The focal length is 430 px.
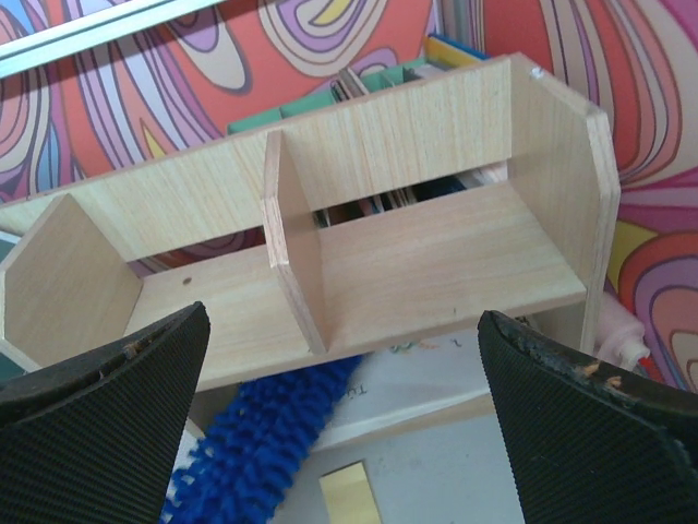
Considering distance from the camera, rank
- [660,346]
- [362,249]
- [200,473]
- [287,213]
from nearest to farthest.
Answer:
[287,213], [200,473], [362,249], [660,346]

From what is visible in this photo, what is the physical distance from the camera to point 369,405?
0.390 meters

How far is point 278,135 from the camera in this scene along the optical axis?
0.323 metres

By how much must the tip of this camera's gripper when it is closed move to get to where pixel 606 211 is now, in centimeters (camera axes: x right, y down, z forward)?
(14.8, -4.9, 9.2)

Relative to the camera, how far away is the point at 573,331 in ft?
1.078

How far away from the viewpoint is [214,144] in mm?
340

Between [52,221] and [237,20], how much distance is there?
379 millimetres

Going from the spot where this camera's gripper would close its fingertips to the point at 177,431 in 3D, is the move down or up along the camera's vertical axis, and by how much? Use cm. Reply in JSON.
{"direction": "down", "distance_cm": 3.0}

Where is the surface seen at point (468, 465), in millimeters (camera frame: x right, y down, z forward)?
(130, 214, 462)

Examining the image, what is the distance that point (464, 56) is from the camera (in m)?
0.523

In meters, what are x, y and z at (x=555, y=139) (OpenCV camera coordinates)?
(0.133, -0.081, 0.273)

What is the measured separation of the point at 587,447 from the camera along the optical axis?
0.275ft

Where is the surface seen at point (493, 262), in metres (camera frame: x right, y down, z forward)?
(0.109, -0.003, 0.324)

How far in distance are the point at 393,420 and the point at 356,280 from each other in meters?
0.133

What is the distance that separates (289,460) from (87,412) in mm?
277

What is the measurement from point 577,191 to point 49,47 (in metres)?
0.580

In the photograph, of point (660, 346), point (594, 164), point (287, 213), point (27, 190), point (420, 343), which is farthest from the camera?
point (27, 190)

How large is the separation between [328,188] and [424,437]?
311 millimetres

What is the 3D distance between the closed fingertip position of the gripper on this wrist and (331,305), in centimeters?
18.6

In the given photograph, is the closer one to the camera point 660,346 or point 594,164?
point 594,164

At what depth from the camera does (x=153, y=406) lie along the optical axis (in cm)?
10.8

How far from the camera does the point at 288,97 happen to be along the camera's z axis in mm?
641

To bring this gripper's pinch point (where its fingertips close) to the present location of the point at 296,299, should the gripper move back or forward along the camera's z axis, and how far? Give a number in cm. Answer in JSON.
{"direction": "forward", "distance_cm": 11.6}

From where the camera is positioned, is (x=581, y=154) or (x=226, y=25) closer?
(x=581, y=154)

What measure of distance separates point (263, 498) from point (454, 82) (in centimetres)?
33.3

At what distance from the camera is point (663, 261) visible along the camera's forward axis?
0.401 m

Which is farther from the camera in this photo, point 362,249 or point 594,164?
point 362,249
